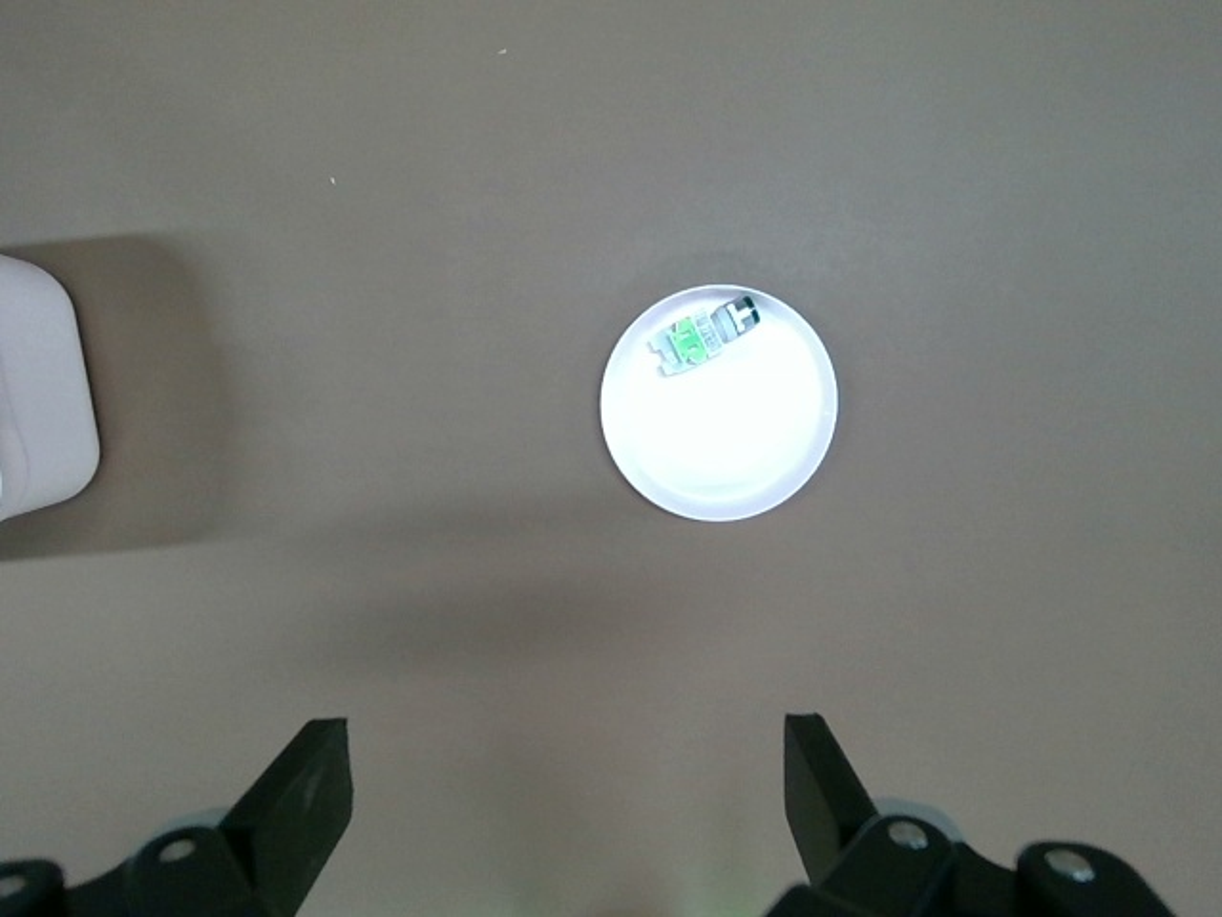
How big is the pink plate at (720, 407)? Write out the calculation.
Real size ≈ 18.5 cm
Edge pixels: (600, 403), (837, 403)
Size in the image = 837 - 600 = 237 px
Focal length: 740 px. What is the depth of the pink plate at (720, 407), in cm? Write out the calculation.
Distance from the camera = focal length * real size / size in the image = 740 * 18.5 / 237 = 57.8 cm
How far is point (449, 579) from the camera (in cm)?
62.1
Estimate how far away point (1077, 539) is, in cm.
59.5
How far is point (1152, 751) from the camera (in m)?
0.615
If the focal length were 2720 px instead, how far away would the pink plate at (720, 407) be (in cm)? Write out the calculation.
Distance from the camera = focal length * real size / size in the image = 2720 * 18.5 / 237 = 212.3 cm
